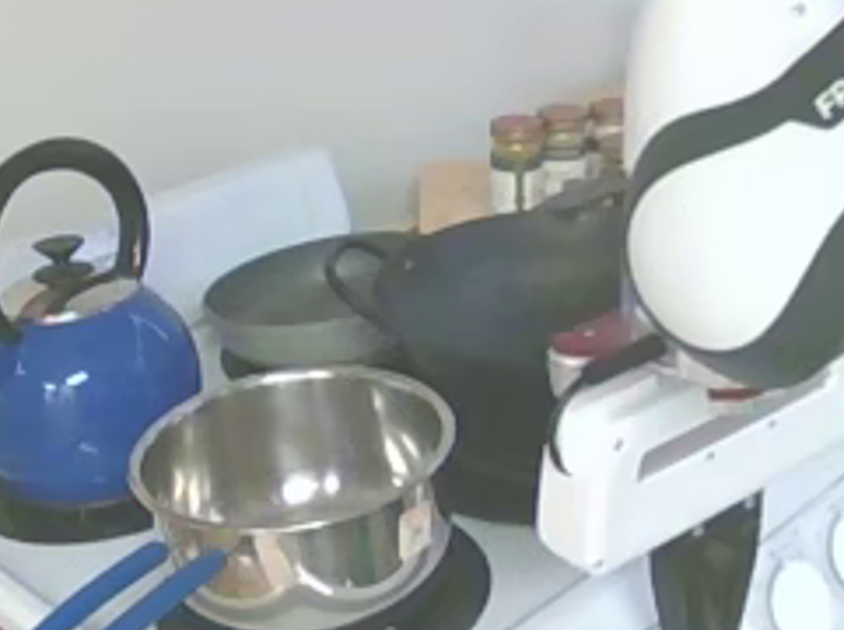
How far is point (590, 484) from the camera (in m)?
0.58
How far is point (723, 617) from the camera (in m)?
0.69
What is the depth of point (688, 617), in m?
0.67
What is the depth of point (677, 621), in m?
0.68
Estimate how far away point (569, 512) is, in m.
0.60
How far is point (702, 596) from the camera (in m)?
0.66
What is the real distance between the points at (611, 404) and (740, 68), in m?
0.15
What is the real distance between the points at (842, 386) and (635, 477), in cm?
14.8
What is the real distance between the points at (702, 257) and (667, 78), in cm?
13.0
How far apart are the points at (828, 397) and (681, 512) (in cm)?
10.9
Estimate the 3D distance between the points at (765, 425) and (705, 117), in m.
0.23
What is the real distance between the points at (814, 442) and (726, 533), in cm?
6.2
